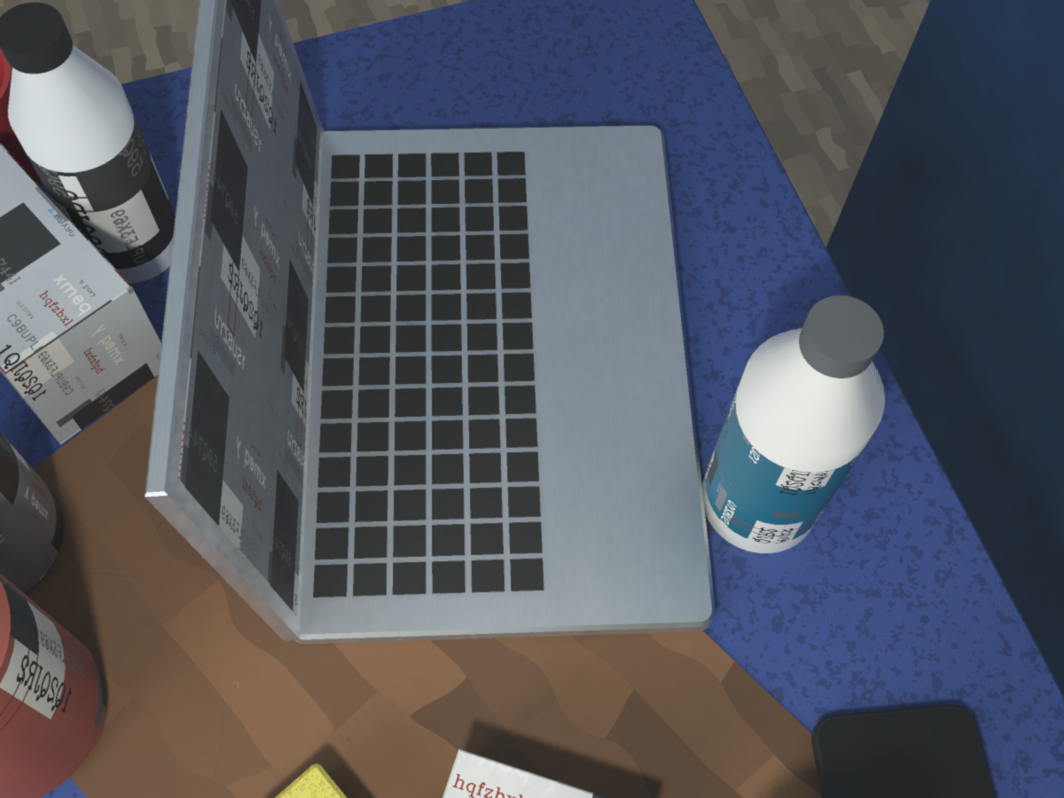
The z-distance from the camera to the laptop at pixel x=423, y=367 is 0.64 meters.
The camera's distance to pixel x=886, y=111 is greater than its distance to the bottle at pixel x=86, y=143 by 0.50 meters.
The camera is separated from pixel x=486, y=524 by 0.60 meters.
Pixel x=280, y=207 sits 0.59 meters from the camera.
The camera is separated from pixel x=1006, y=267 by 0.96 meters.
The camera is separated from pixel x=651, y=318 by 0.66 meters.
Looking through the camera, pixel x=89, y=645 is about 0.59 meters away.
